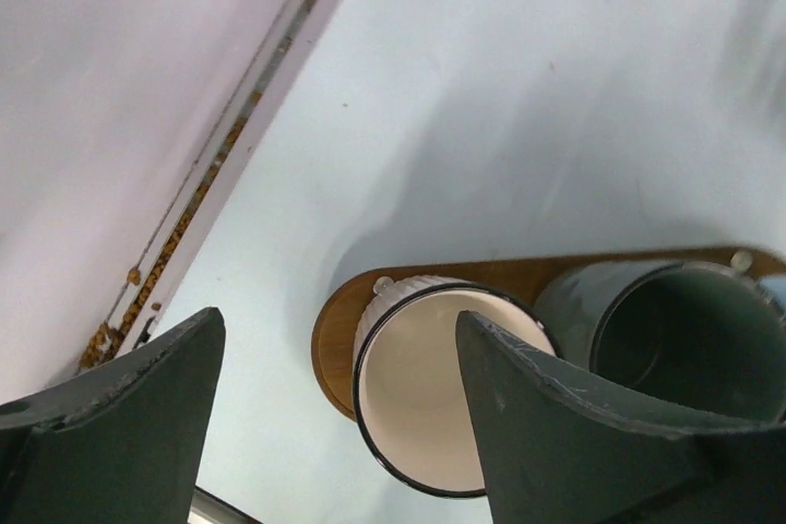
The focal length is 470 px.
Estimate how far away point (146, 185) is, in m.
0.314
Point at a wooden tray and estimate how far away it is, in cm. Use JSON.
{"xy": [519, 277], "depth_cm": 28.5}
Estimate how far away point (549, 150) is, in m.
0.310
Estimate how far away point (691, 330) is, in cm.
25.3
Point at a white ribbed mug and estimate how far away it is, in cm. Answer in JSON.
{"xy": [409, 395], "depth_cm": 28.5}
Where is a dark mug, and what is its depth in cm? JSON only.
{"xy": [673, 326], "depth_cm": 26.9}
